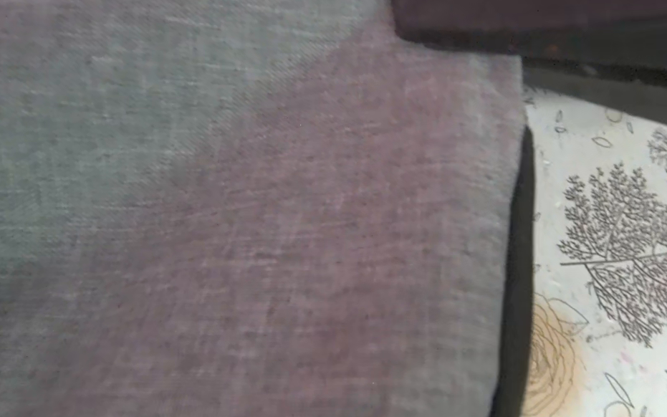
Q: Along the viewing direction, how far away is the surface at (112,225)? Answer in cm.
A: Maybe 12.0 cm.
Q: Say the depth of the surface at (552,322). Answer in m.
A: Maybe 0.150 m.
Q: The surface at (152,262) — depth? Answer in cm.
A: About 11.3 cm.
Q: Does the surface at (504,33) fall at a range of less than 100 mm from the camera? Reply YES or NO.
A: YES
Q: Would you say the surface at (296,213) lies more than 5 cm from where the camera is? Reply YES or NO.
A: YES
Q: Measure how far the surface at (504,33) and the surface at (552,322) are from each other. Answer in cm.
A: It comes to 10.2 cm.
